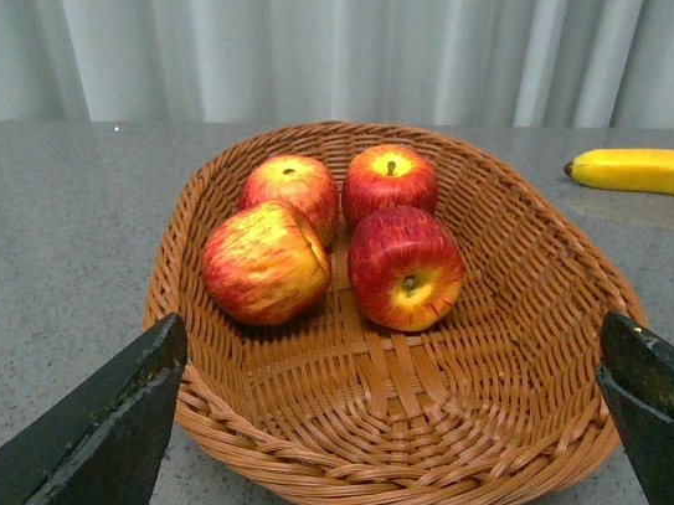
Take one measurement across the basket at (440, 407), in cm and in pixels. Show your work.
Physical span ≈ 23.1 cm
Edge pixels: (145, 313), (643, 313)
Span in pixels = 643 - 145 = 498 px
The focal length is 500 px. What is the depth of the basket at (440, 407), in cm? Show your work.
Distance from the camera = focal length · physical span / span in pixels = 500 · 23.1 / 498 = 23.2 cm
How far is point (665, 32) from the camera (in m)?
0.599
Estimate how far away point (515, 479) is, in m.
0.156
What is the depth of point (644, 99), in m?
0.643
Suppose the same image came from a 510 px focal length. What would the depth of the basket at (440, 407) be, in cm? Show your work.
Distance from the camera = focal length · physical span / span in pixels = 510 · 23.1 / 498 = 23.7 cm
